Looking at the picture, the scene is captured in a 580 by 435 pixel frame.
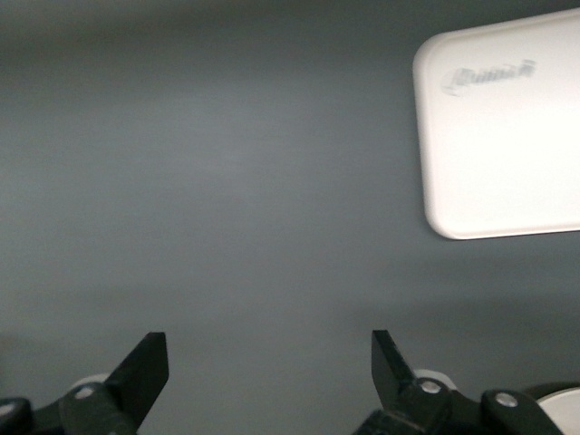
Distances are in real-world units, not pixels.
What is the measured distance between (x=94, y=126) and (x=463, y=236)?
0.48 metres

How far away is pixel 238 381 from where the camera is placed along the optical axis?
45.6 centimetres

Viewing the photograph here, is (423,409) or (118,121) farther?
(118,121)

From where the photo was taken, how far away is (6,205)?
19.56 inches

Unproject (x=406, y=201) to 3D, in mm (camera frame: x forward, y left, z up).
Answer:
(400, -130, 23)

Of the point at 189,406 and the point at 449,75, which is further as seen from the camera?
the point at 189,406

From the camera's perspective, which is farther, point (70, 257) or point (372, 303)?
point (70, 257)

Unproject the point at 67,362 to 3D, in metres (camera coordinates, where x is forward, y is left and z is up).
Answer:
(0.501, 0.325, -0.203)

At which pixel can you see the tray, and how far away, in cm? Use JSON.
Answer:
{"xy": [504, 135], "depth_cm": 37.3}

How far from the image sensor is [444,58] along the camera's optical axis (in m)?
0.38

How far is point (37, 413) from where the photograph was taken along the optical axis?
10.6cm

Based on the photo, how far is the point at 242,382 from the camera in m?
0.46

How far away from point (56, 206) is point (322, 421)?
458 millimetres

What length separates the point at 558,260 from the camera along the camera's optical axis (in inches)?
14.86

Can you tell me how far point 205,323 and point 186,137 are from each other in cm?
24.1

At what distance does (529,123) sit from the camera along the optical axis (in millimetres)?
368

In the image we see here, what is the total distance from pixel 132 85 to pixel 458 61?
1.280 feet

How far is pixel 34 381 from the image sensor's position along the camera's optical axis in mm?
514
